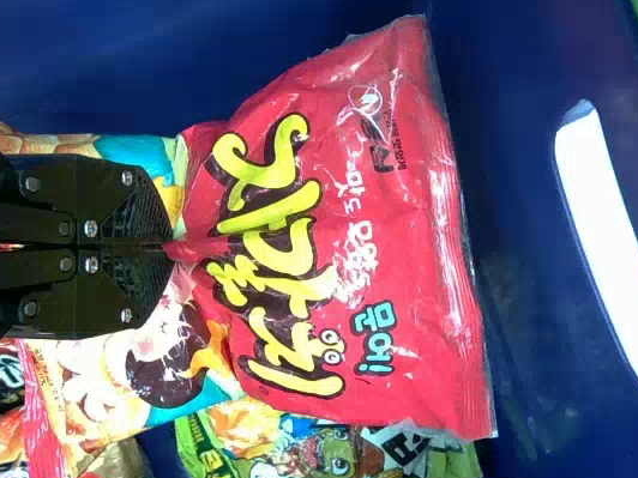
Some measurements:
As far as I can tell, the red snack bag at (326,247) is 6.7 inches from the camera.
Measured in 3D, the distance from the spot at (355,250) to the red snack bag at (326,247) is 0.4 inches.
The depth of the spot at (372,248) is 6.7 inches.
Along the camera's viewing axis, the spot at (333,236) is 6.7 inches out.
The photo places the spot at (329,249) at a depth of 6.7 inches.
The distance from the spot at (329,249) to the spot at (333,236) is 0.2 inches.
